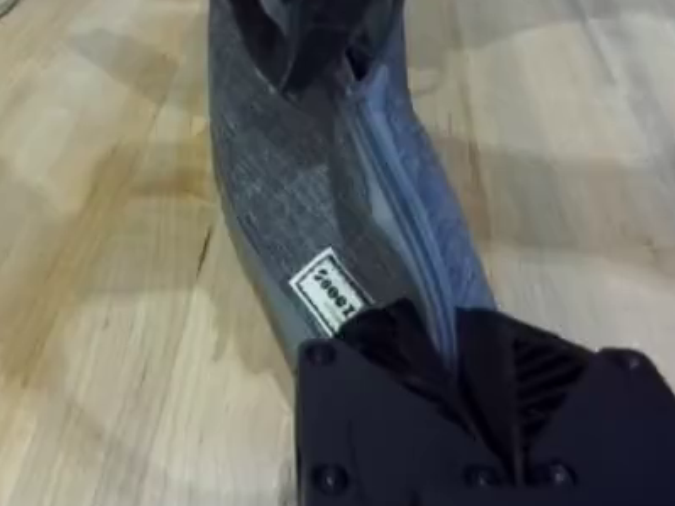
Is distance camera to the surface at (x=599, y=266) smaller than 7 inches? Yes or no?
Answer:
No
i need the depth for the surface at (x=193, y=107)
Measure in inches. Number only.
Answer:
14.2
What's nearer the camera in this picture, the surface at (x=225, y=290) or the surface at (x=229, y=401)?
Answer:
surface at (x=229, y=401)
